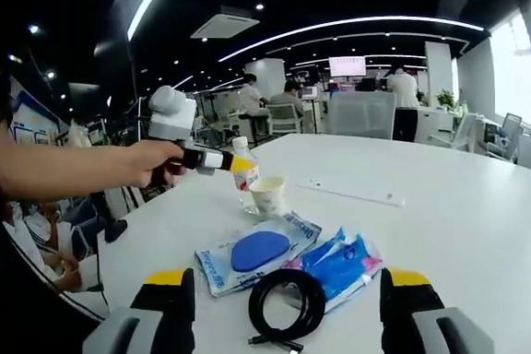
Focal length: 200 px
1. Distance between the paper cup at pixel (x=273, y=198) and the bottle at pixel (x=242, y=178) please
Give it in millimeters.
My estimate is 86 millimeters.
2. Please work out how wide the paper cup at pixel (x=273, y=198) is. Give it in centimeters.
About 6.3 centimeters across.
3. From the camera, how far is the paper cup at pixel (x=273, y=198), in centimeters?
Looks like 40.1 centimeters.
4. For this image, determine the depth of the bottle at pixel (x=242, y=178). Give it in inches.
The bottle at pixel (x=242, y=178) sits about 16.9 inches away.
